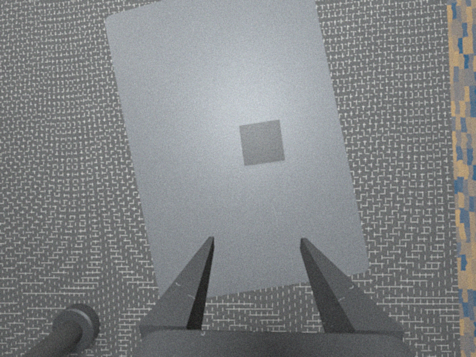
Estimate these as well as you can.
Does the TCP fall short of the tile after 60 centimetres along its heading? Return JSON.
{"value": false}
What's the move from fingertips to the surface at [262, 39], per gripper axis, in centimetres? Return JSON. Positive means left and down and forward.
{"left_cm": -2.5, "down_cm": -21.1, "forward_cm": 34.5}
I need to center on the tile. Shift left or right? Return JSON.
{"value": "right"}
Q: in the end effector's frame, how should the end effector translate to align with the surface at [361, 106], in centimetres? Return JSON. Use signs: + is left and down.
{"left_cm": -20.7, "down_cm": -9.0}
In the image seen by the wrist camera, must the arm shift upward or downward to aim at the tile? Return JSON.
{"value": "up"}
